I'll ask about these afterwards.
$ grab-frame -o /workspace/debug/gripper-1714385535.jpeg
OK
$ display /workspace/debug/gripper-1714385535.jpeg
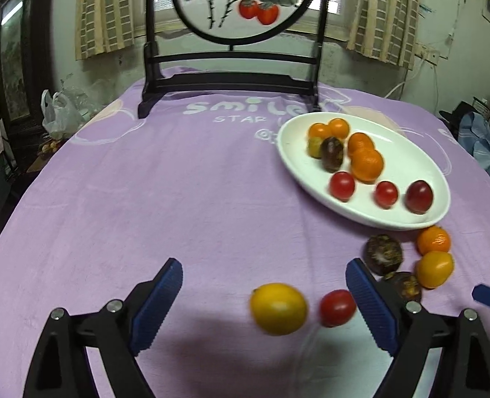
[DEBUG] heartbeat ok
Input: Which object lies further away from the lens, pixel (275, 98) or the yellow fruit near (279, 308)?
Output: pixel (275, 98)
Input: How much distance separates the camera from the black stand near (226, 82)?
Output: 425 millimeters
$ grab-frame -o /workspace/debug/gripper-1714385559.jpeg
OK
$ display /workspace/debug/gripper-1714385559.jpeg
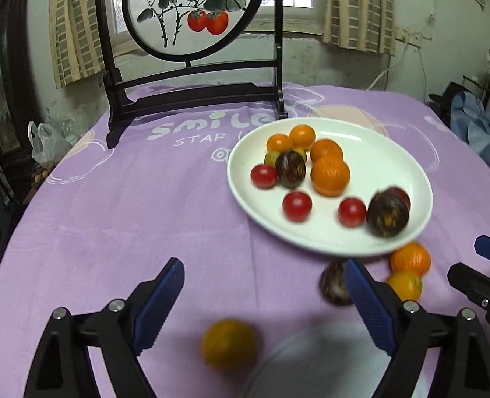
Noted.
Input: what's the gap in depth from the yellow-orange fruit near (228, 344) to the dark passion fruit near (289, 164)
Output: 116 millimeters
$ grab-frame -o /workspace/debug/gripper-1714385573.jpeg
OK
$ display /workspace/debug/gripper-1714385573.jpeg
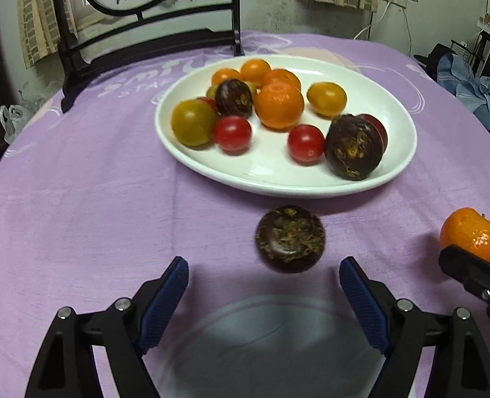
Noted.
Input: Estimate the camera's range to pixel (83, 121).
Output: 253 millimeters
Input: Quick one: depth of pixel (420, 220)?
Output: 143 millimeters
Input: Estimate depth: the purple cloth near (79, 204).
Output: 167 millimeters
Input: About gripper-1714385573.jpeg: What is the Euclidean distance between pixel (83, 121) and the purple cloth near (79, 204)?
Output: 166 millimeters
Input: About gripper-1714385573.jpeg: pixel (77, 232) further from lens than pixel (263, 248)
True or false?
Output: true
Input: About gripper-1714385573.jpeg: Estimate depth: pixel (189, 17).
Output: 720 millimeters
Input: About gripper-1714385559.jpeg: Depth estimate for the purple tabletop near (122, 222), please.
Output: 245 millimeters
